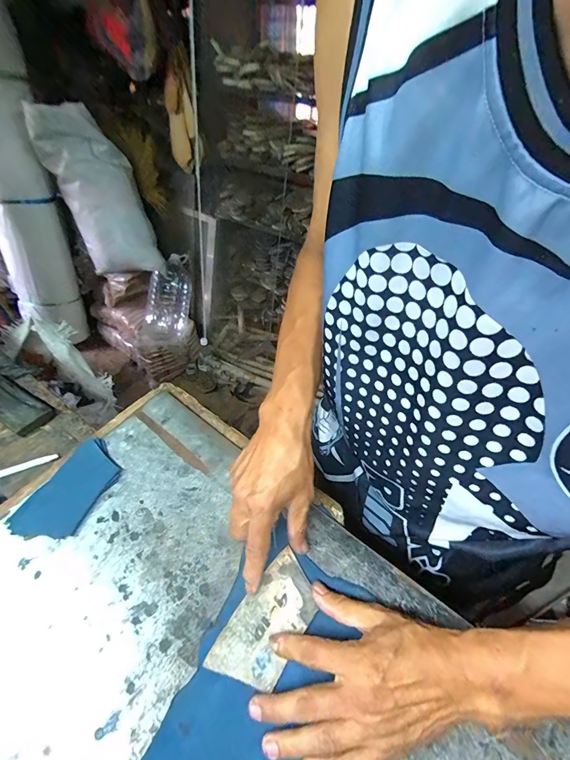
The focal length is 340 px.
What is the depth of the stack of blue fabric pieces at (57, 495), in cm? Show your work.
Edges: (14, 534), (105, 444)
True size ≈ 14.9 cm
Apparent size = √((105 − 14)² + (534 − 444)²) = 128 px
Distance = focal length × true size ÷ apparent size = 340 × 14.9 ÷ 128 = 39.6 cm
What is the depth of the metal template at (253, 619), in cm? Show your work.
Edges: (291, 548), (220, 674)
True size ≈ 13.3 cm
Apparent size = √((291 − 220)² + (674 − 548)²) = 145 px
Distance = focal length × true size ÷ apparent size = 340 × 13.3 ÷ 145 = 31.2 cm
